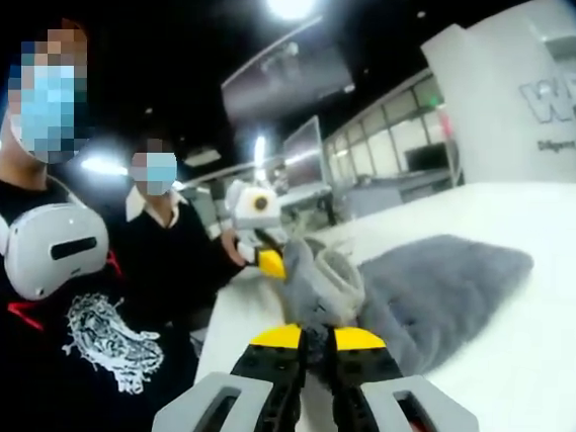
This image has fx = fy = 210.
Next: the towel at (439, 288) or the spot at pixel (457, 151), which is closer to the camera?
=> the towel at (439, 288)
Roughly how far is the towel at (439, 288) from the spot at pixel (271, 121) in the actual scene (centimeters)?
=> 81.2 centimeters
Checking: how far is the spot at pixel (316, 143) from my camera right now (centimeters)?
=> 67.1 centimeters
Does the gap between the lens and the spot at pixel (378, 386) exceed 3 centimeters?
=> yes
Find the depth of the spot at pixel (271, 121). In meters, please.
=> 0.802 meters
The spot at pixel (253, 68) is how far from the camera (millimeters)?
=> 743 millimeters
